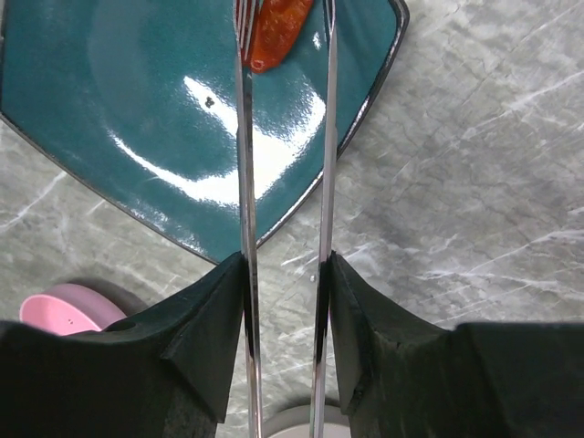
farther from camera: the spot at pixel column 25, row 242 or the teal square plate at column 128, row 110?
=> The spot at pixel column 25, row 242.
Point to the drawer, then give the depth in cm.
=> Not in view.
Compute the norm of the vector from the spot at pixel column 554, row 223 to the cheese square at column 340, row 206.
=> Not in frame.
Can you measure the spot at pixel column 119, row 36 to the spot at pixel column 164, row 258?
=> 14.2 cm.
